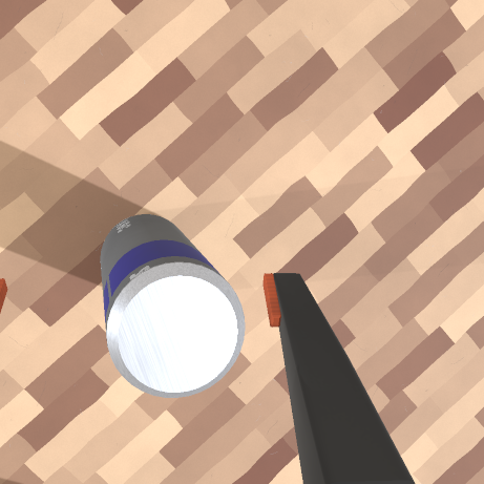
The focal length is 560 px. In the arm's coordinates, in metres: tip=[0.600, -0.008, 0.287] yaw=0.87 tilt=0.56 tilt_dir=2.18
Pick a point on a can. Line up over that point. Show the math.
Can: at (167, 310)
Spot straight below the gripper: (109, 196)
Error right in the picture ≈ 0.015 m
Error up in the picture ≈ -0.028 m
Picture right, in the arm's axes = (cos(yaw), sin(yaw)) = (cos(0.87), sin(0.87)) = (0.645, 0.764)
Picture up, in the arm's axes = (-sin(yaw), cos(yaw)) = (-0.764, 0.645)
Move = error right × picture right + error up × picture up = 0.015 × (0.645, 0.764) + (-0.028) × (-0.764, 0.645) = (0.031, -0.007) m
Target = tip + move = (0.600, -0.008) + (0.031, -0.007) = (0.631, -0.015) m
Length of the move = √(0.031² + (-0.007)²) = 0.032 m
Lined up already (within 0.02 m)? 0.032 ≥ 0.02, so no
